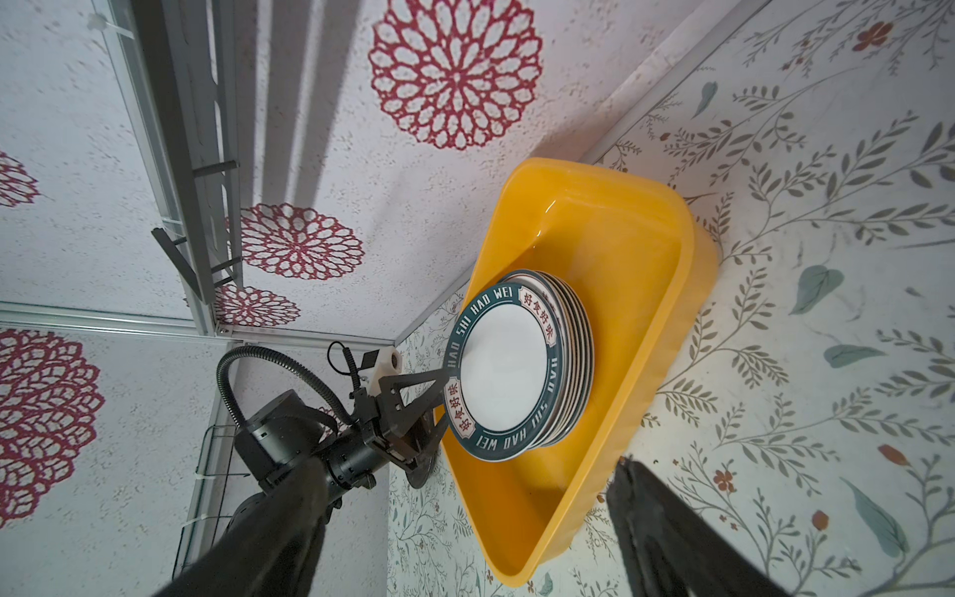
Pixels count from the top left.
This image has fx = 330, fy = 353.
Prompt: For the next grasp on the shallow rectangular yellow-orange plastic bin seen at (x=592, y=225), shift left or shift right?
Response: Pretty sure it's right.

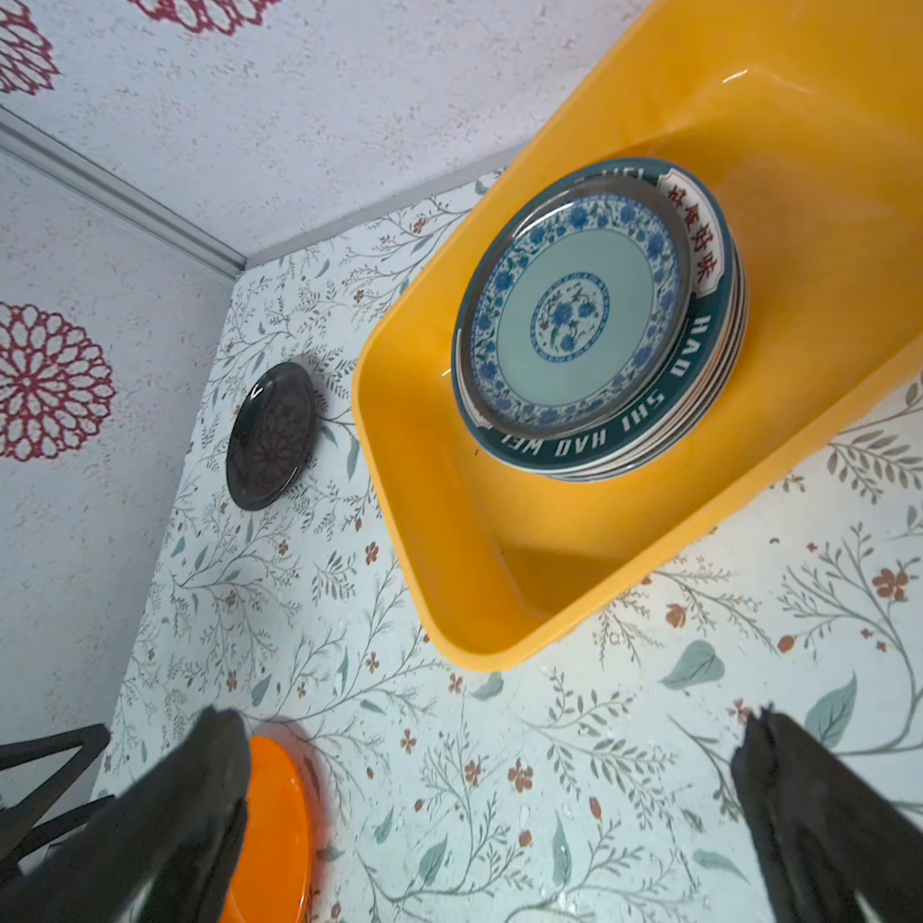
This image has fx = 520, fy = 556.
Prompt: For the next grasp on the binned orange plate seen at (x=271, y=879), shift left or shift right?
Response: Pretty sure it's left.

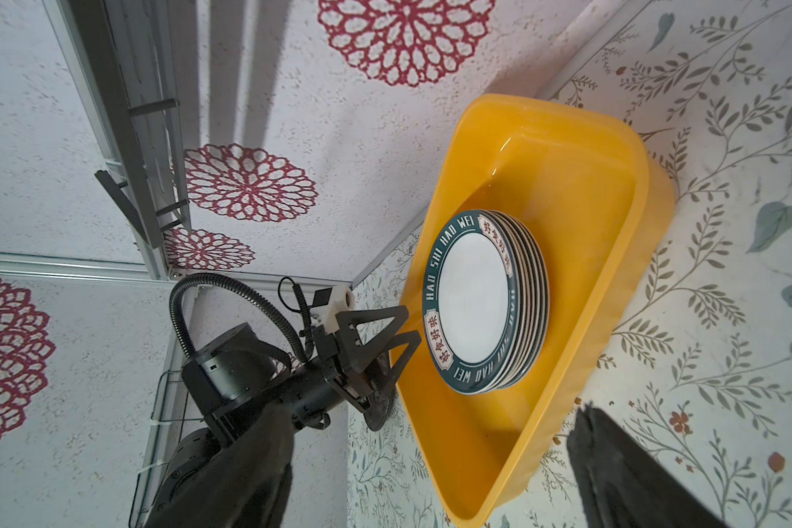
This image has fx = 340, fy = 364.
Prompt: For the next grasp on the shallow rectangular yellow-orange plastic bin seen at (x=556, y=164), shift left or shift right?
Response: Pretty sure it's right.

